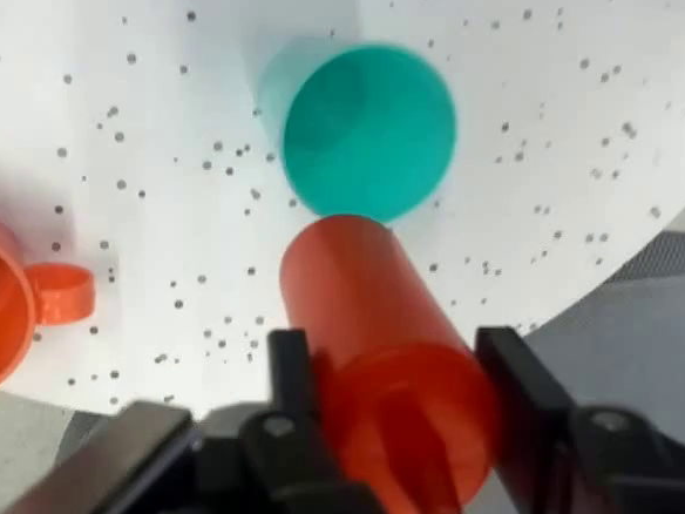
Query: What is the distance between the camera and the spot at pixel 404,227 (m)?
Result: Approximately 0.307 meters.
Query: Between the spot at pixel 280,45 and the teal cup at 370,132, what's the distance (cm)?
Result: Approximately 5.7 centimeters.
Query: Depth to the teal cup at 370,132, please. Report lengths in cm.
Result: Approximately 23.5 centimeters.
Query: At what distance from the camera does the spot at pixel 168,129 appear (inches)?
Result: Approximately 10.8 inches.
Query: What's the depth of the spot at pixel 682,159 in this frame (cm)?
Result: Approximately 32.0 centimeters.
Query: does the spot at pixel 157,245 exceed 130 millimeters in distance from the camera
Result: Yes.
